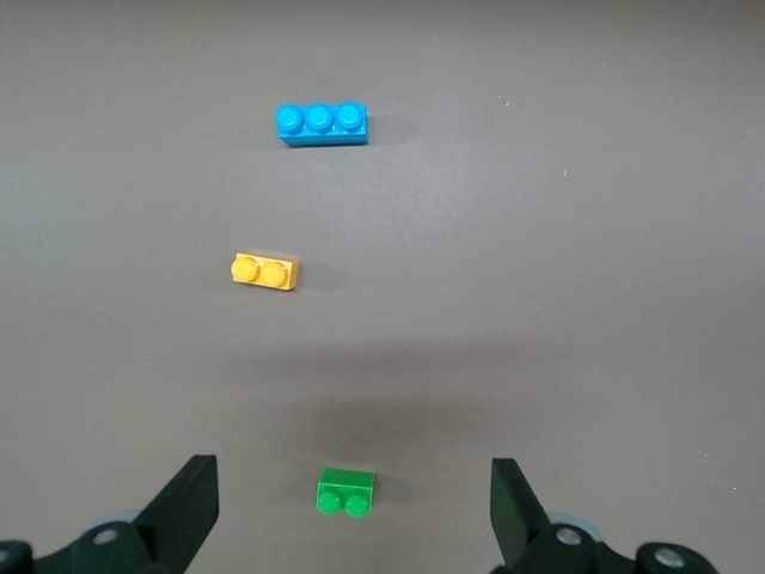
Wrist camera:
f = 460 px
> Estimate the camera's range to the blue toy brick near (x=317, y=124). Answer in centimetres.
Roughly 47.9 centimeters
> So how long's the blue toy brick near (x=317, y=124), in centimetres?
Roughly 9.2 centimeters
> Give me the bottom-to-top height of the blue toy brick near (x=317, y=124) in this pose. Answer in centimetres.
Roughly 5.4 centimeters
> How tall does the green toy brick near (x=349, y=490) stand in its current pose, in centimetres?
Roughly 5.1 centimeters
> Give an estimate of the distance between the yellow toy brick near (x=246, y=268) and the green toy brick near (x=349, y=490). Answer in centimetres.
Roughly 27.5 centimeters
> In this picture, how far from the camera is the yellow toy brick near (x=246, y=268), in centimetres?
Roughly 49.6 centimeters
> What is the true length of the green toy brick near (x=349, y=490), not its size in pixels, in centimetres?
Roughly 6.3 centimeters
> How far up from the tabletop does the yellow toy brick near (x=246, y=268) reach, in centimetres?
Roughly 5.0 centimeters
